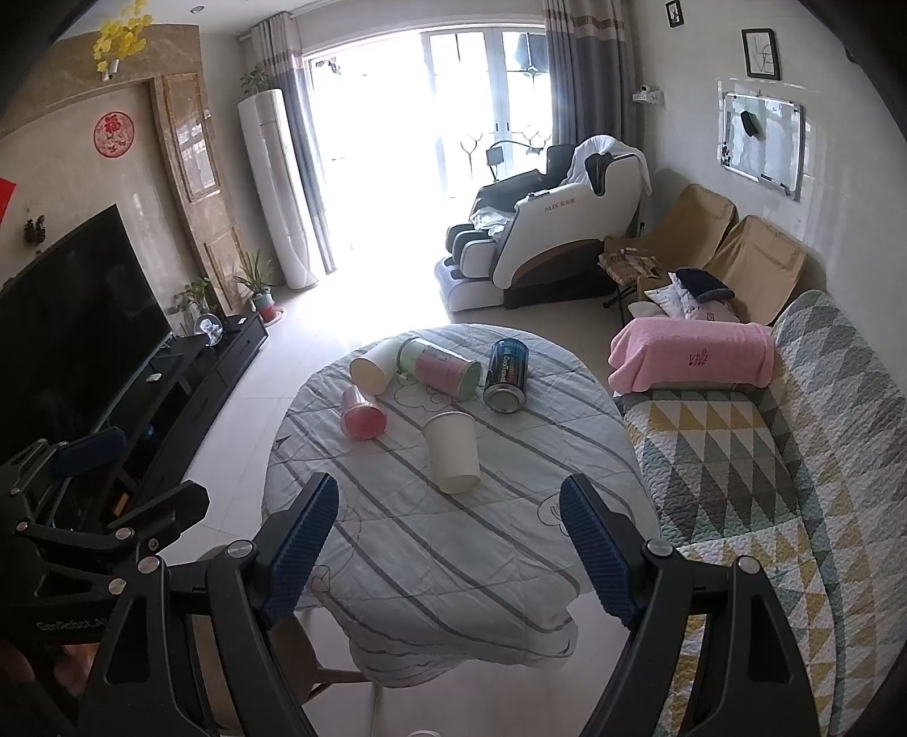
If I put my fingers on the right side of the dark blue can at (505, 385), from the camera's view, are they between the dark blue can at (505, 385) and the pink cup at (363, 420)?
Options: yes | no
no
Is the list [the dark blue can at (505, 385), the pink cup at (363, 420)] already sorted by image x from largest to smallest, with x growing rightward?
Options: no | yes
yes
